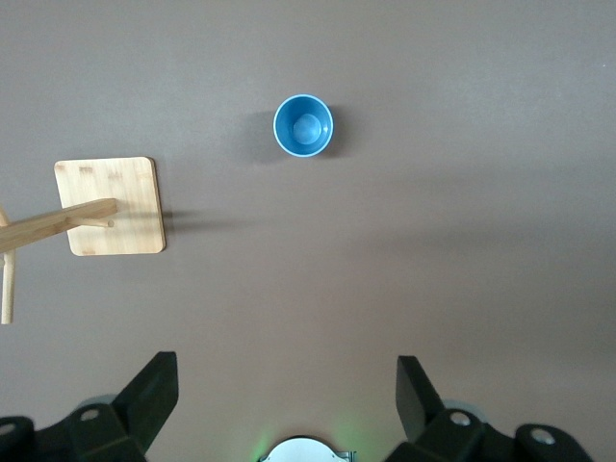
Compute the depth of the point at 55,377 in camera coordinates. Give it in m. No need to be exact. Just the number.
Answer:
0.70
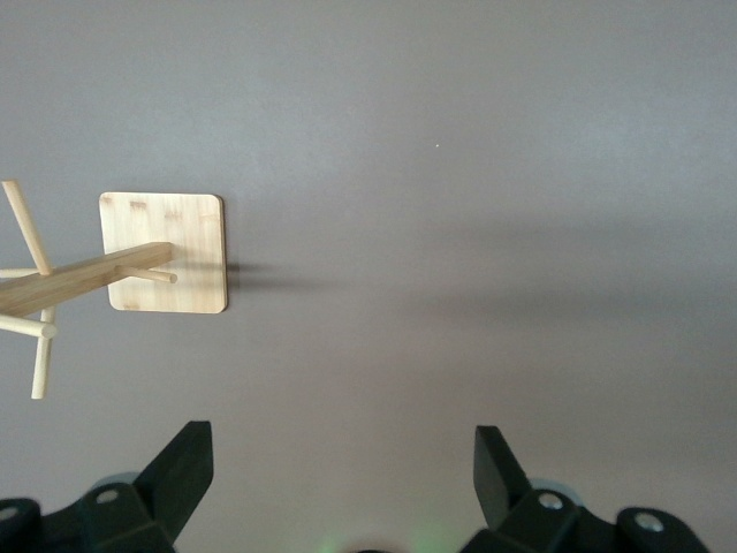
Compute the depth of the point at 466,446 in camera coordinates. Give it in m. No need to be exact. Just the number.
Answer:
0.65
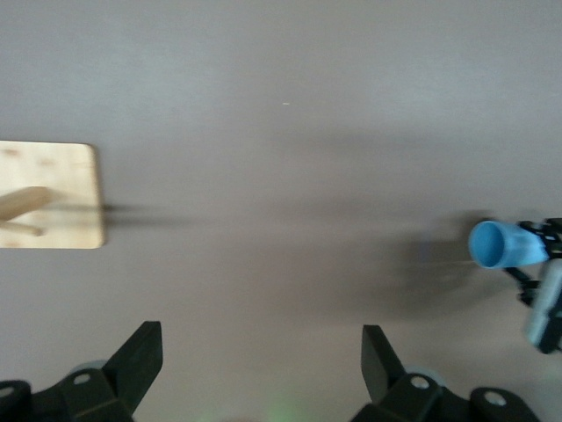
Compute the depth of the point at 102,288 in camera coordinates. Give it in m. No need to be exact. Just the number.
Answer:
0.56
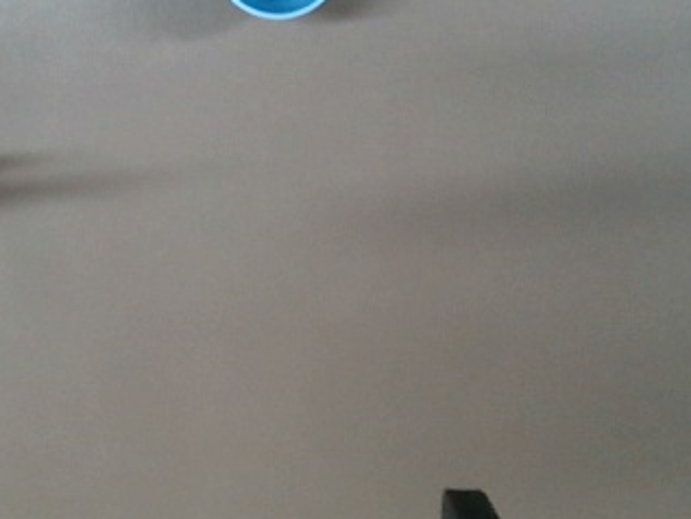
Compute the depth of the point at 35,234 in camera coordinates. Give it in m. No need to be exact. Just the number.
Answer:
0.61
